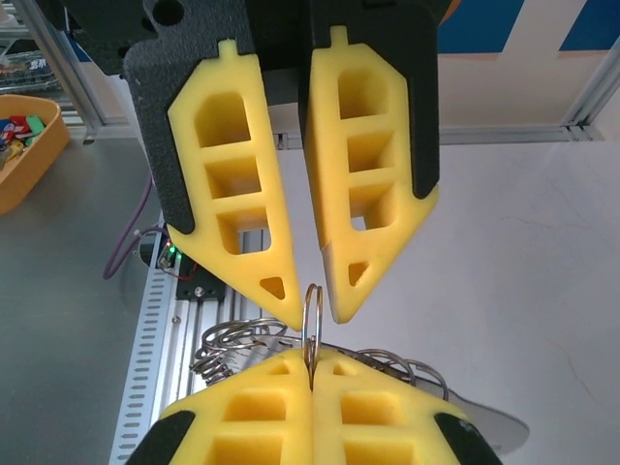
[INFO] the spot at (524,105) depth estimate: 0.80 m
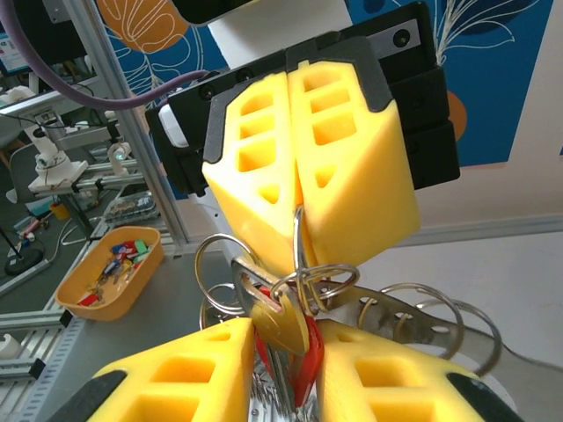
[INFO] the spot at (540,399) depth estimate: 0.51 m
